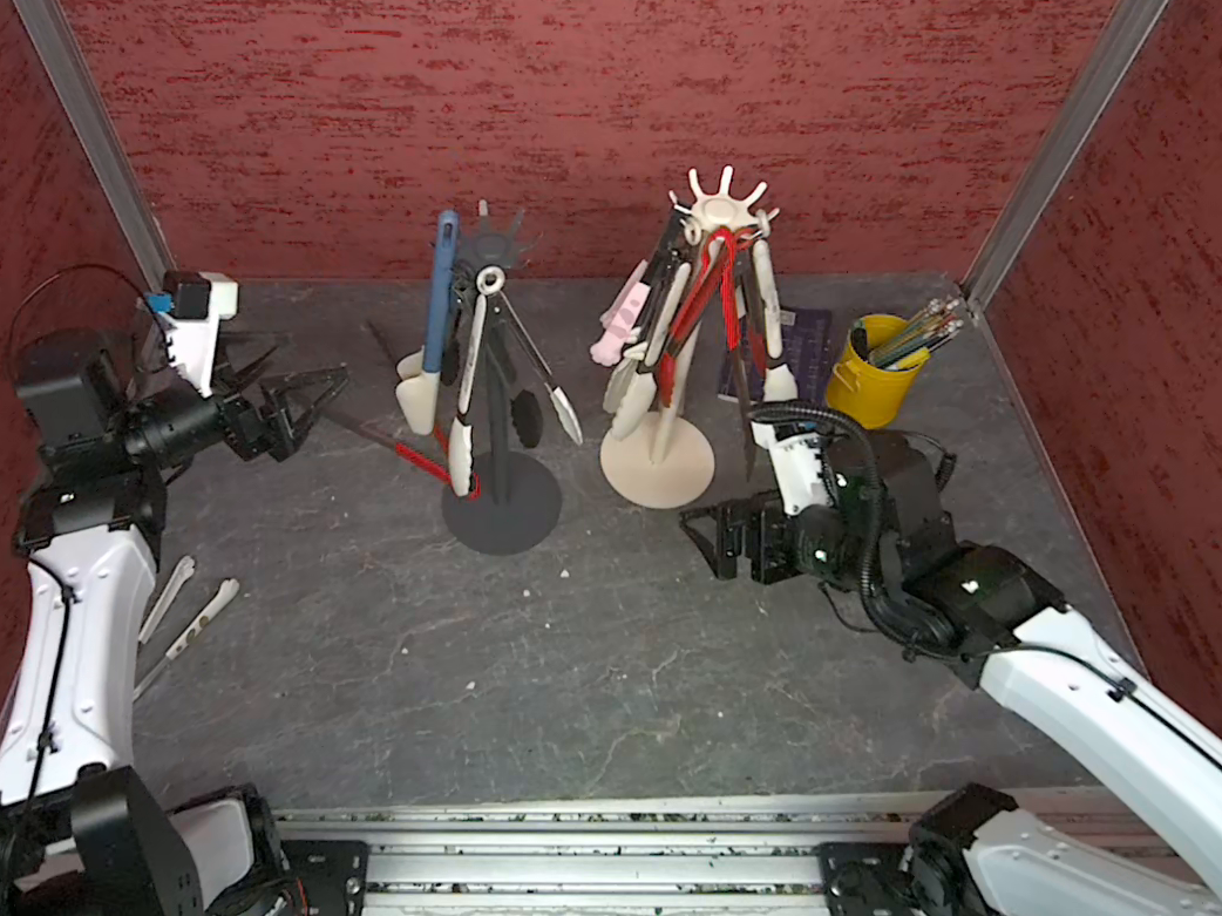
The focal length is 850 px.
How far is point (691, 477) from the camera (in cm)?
103.3
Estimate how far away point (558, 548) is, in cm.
97.2
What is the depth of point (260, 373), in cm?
76.5
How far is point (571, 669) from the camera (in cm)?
88.6
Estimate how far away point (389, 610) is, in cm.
92.4
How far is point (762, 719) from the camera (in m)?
0.86
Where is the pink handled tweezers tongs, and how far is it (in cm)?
(619, 325), 80.0 cm
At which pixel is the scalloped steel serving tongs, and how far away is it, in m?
(632, 382), 0.822 m
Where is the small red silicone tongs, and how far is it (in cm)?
(726, 239), 70.5 cm
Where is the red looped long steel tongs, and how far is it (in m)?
(738, 242), 0.722 m
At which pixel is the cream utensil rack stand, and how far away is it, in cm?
(657, 462), 103.8 cm
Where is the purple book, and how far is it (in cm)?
(808, 339), 116.0 cm
